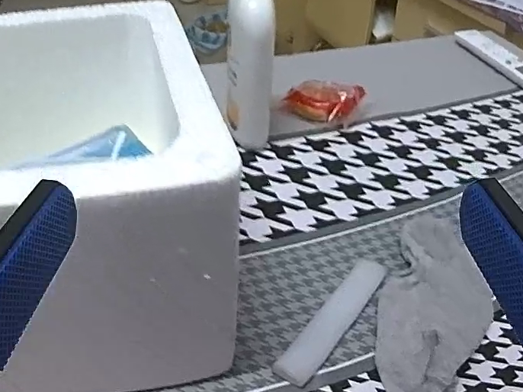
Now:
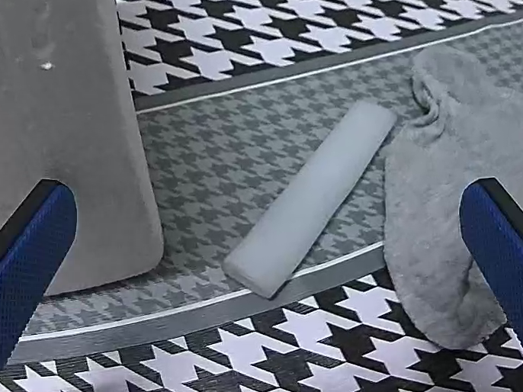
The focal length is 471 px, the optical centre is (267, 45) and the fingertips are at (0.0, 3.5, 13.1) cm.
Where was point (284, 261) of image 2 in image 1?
[311, 364]
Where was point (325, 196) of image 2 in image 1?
[337, 323]
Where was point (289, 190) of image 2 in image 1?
[314, 319]
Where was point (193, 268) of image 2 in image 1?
[251, 369]
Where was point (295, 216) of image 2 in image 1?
[318, 336]
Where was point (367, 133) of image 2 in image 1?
[366, 281]
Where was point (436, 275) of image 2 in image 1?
[407, 372]
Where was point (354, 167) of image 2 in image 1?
[357, 304]
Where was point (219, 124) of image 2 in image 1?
[264, 274]
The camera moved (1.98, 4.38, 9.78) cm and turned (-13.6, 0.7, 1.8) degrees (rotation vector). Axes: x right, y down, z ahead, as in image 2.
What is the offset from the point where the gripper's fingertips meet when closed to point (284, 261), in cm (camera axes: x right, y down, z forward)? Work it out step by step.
Same point in image 1: (311, 364)
Lens distortion: too large to triangulate
Depth by eye: about 15.2 cm
Right of the camera: about 0.6 cm
Down from the camera: about 7.5 cm
Offset = (right, down, depth) - fingertips = (0.6, 7.5, 15.2) - (0.0, 3.5, 13.1) = (0.6, 4.0, 2.1) cm
Would closing now pinch that exact spot? no
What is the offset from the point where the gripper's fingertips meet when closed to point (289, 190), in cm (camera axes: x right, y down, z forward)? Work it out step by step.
Same point in image 1: (314, 319)
Lens distortion: too large to triangulate
Depth by eye: about 17.4 cm
Right of the camera = (x - centre x) * depth / focal length = (289 - 267) * 17.4 / 471 = 0.8 cm
Down from the camera = (y - centre y) * depth / focal length = (190 - 45) * 17.4 / 471 = 5.4 cm
Offset = (right, down, depth) - fingertips = (0.8, 5.4, 17.4) - (0.0, 3.5, 13.1) = (0.8, 1.9, 4.3) cm
Would closing now pinch that exact spot? no
